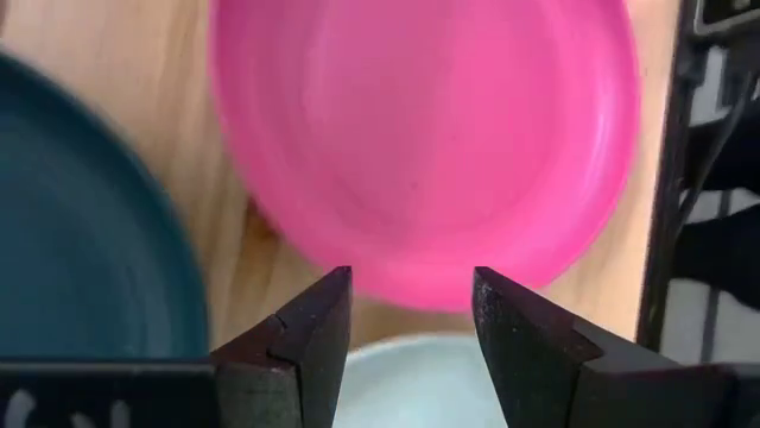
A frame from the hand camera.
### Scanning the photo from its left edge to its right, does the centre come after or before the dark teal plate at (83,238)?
after

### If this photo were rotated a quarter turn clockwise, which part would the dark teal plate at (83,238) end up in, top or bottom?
top

